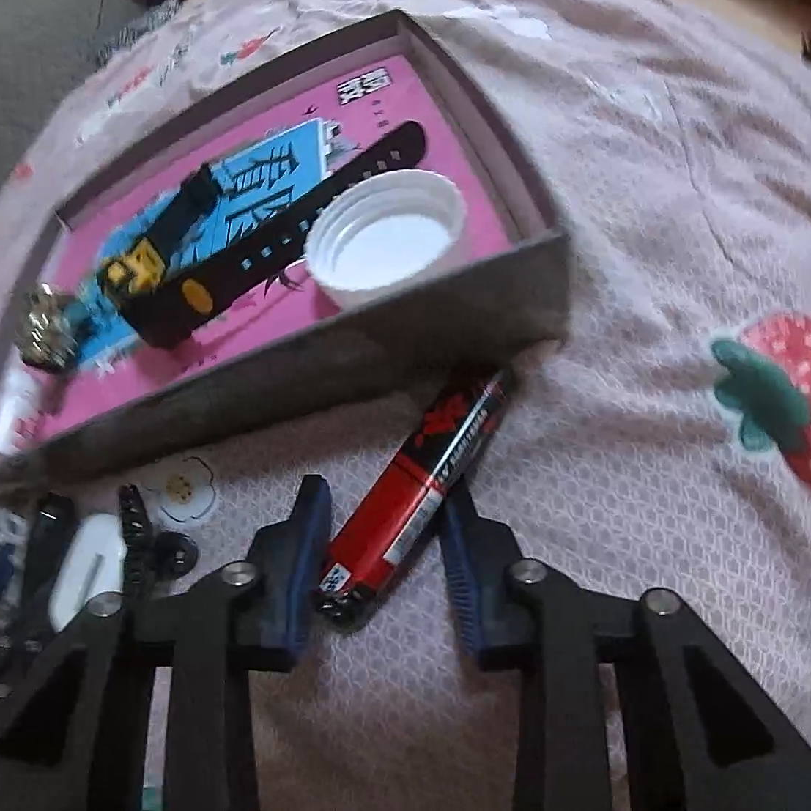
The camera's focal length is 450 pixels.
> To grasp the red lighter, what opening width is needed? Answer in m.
0.016 m
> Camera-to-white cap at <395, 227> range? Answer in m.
0.137 m
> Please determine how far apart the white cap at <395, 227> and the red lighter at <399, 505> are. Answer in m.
0.084 m
